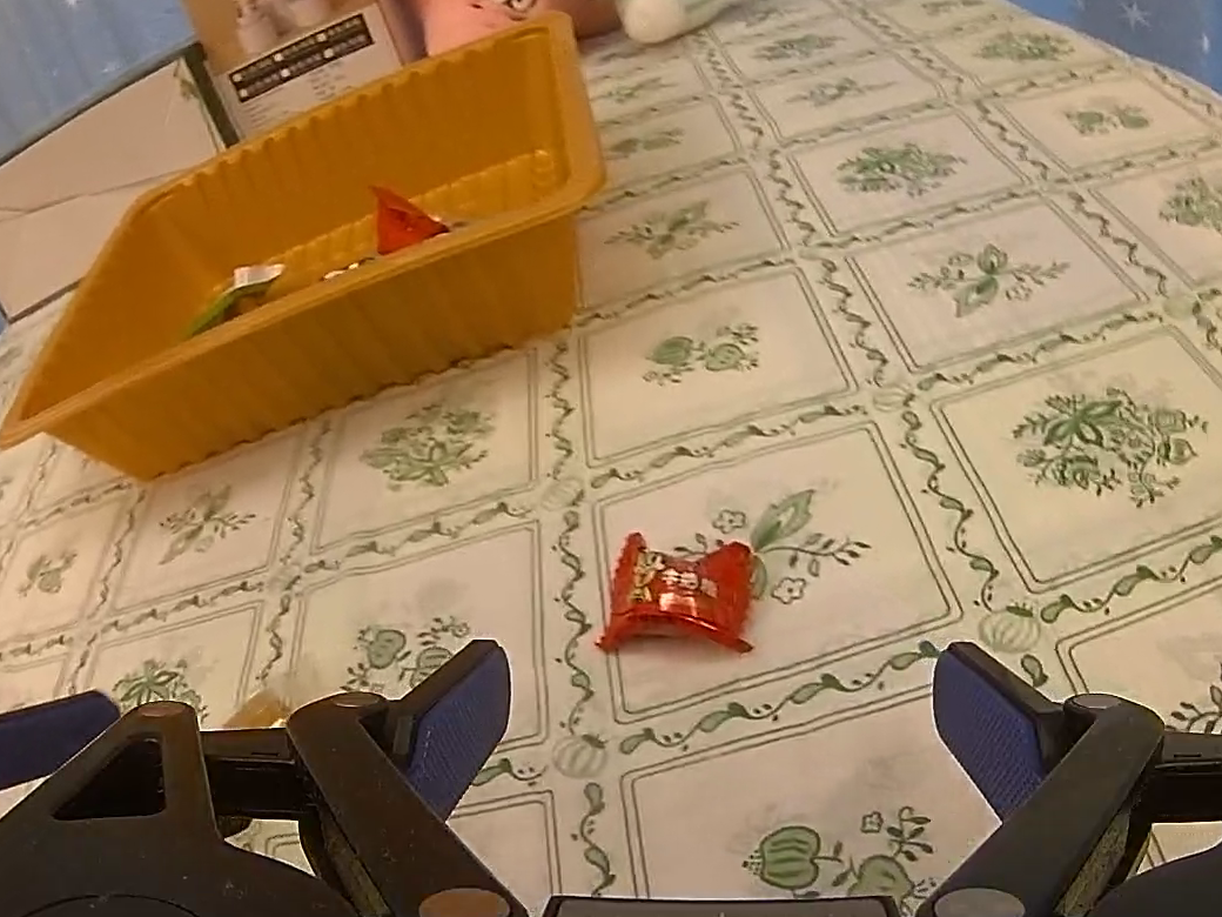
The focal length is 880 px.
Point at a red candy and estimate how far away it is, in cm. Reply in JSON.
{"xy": [660, 596], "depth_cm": 20.3}
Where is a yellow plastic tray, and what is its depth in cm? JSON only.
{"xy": [484, 134], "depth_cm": 42.6}
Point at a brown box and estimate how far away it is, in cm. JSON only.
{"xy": [295, 12], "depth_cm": 49.7}
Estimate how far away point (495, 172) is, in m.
0.434
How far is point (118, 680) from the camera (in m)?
0.247
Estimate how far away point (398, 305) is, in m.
0.287
